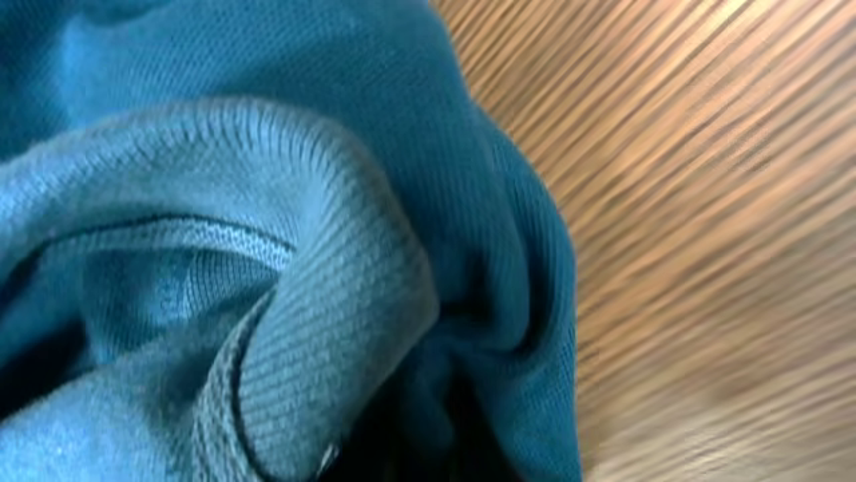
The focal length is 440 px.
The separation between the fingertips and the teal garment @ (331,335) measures 4.0 cm.
